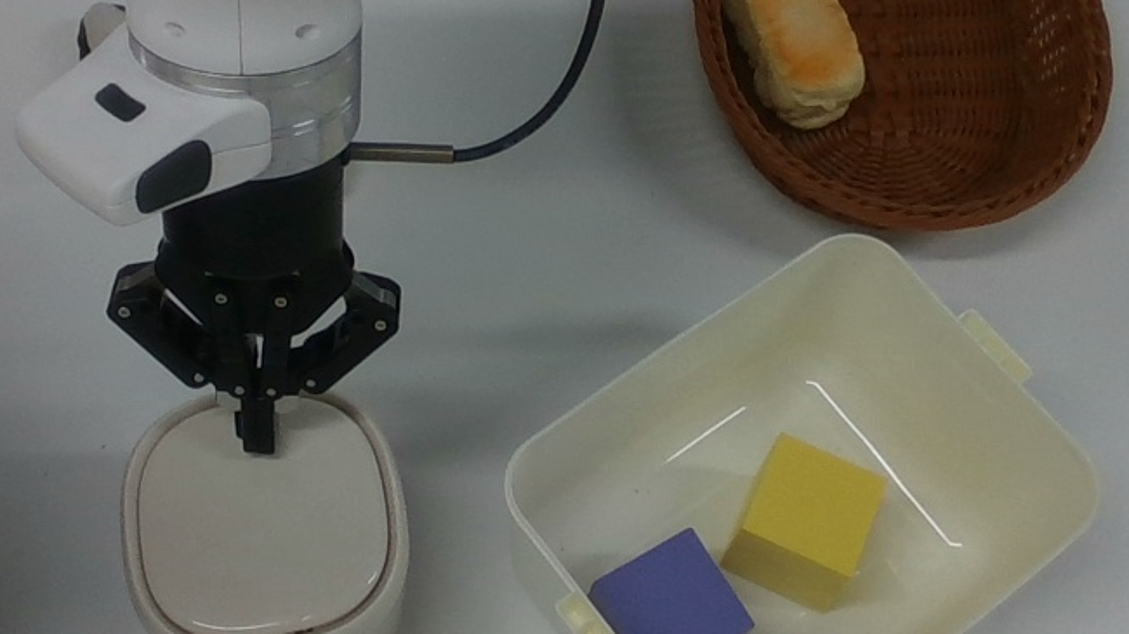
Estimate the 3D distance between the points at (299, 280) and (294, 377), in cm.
6.1
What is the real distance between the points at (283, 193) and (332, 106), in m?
0.041
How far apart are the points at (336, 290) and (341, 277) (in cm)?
0.8
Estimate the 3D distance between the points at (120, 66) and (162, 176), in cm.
5.0
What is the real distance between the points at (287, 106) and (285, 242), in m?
0.069
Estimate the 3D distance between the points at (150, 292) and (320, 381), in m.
0.084
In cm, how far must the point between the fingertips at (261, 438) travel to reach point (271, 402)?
3.5
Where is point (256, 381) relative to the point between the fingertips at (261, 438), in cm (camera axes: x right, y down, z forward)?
0.1, -2.8, -2.4
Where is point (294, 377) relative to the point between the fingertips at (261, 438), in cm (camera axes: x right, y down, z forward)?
1.9, -3.0, -3.7
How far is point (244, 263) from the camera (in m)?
0.610
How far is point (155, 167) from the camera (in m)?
0.541
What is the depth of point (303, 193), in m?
0.597
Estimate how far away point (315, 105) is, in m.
0.565
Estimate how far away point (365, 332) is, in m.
0.668
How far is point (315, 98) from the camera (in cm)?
56.3
